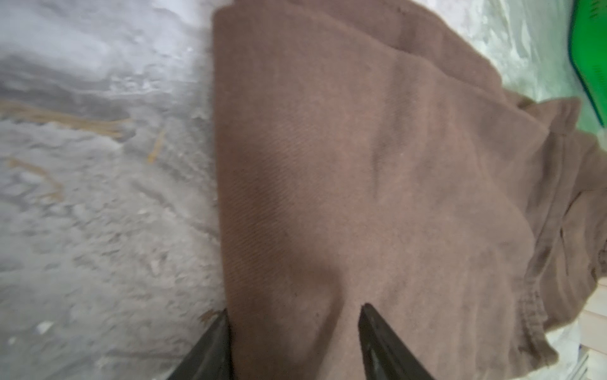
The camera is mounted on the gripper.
Is the brown fabric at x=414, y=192 on the gripper's right or left side?
right

How far forward is the brown fabric, measured from the fingertips along where the gripper points, in centimeters? Round it. Leave out the unit.
4

Find how much the brown fabric is above or below the end effector axis, per the wrist camera. Use centimeters. Round it. Leave out the unit. Positive means up.
+4

